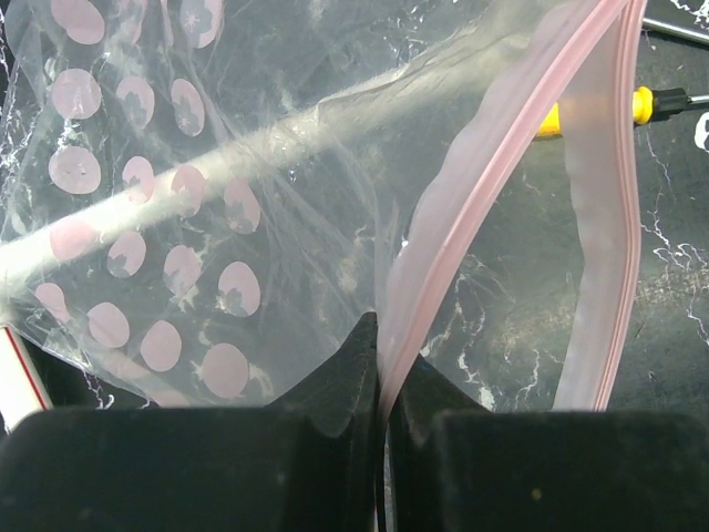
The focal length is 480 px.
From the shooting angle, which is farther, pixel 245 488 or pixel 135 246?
pixel 135 246

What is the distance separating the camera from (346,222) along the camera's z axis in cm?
29.2

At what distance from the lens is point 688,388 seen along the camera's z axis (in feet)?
0.849

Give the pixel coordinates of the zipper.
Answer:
(483, 178)

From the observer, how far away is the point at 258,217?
0.300 metres

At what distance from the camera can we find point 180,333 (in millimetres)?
317

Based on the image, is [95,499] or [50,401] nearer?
[95,499]

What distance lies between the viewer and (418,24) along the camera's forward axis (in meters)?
0.270

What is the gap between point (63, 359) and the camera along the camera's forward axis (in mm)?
333

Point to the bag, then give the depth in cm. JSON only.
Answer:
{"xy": [183, 188], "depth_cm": 30.5}

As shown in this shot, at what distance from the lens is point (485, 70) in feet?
0.861

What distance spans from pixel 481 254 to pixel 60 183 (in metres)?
0.269

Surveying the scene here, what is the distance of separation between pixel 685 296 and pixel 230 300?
269 millimetres

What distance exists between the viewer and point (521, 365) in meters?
0.276

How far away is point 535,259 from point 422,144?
0.307 feet

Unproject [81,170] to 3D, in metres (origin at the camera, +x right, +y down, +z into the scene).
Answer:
(-0.173, -0.061, 0.316)

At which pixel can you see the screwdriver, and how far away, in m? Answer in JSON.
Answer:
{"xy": [649, 105], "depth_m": 0.236}

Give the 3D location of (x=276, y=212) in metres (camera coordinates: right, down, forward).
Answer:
(-0.047, -0.033, 0.298)

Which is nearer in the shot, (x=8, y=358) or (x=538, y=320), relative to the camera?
(x=538, y=320)

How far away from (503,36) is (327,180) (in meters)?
0.128
